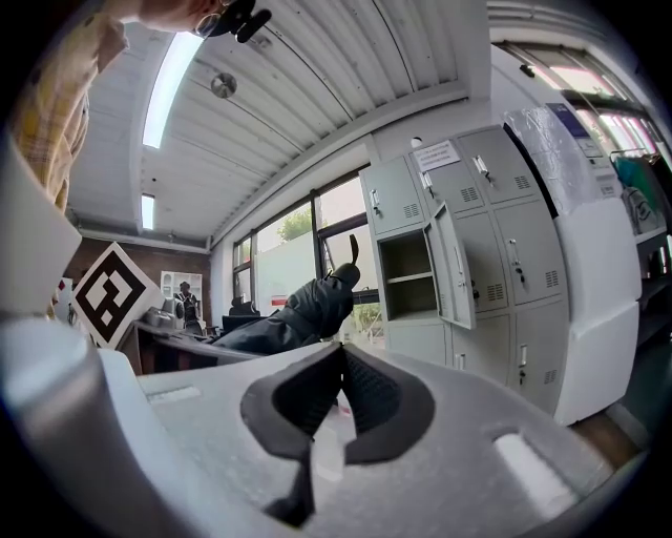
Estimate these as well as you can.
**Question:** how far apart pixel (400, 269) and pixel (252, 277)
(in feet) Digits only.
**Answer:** 9.1

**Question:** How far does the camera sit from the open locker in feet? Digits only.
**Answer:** 3.6

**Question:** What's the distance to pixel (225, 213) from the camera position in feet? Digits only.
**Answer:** 9.5

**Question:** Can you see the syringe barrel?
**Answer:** no

